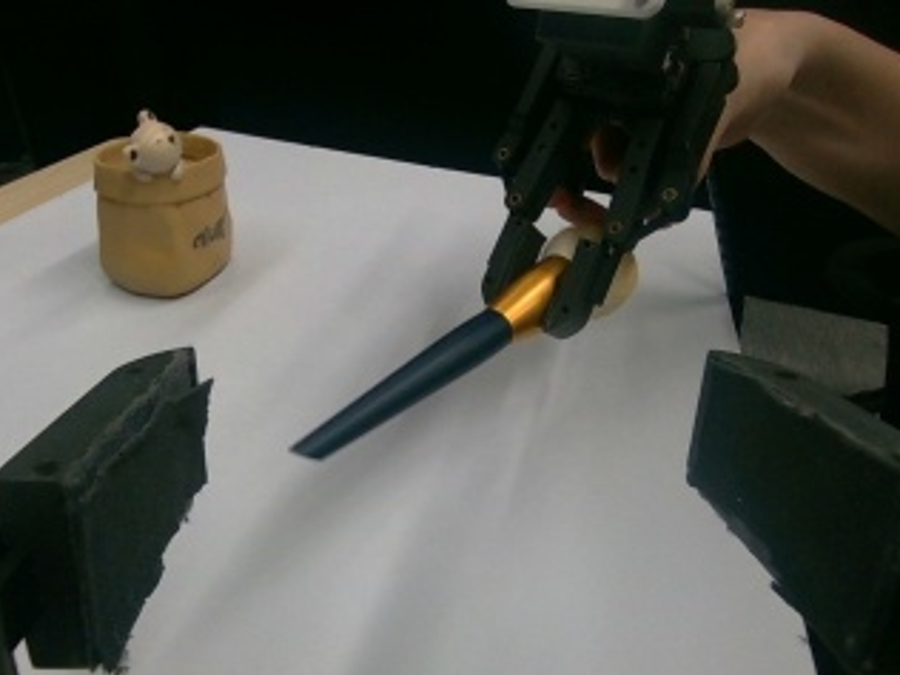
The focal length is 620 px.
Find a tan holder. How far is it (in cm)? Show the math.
Pixel: (163, 220)
Endpoints: (97, 221), (228, 211)
Size in pixels = sqrt((228 - 97)^2 + (221 - 211)^2) = 131 px
Real size ≈ 7.4 cm
Distance from the camera = focal length * real size / size in pixels = 620 * 7.4 / 131 = 35.0 cm
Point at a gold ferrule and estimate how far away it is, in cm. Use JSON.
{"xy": [519, 303], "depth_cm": 24.3}
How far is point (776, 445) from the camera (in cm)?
8.3
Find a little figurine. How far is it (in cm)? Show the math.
Pixel: (155, 146)
Endpoints: (153, 118), (153, 175)
Size in pixels = 175 - 118 = 57 px
Real size ≈ 3.0 cm
Distance from the camera = focal length * real size / size in pixels = 620 * 3.0 / 57 = 32.6 cm
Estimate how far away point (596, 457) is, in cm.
29.3
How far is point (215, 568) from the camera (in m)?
0.233
